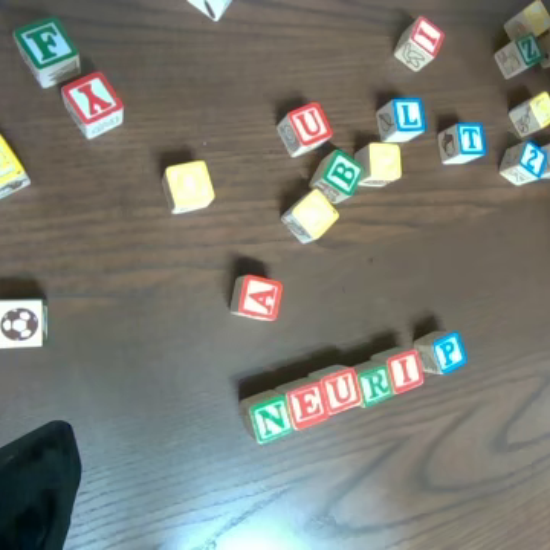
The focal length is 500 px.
Sweeping your eyes across this photo in one direction, from which side, right or left, should you start so that the blue-faced cube at (401,119) is seen before the yellow cube at (187,184)?
right
If a person described the yellow cube at (187,184) as being to the left of the blue-faced cube at (401,119) here, did they make an error?
no
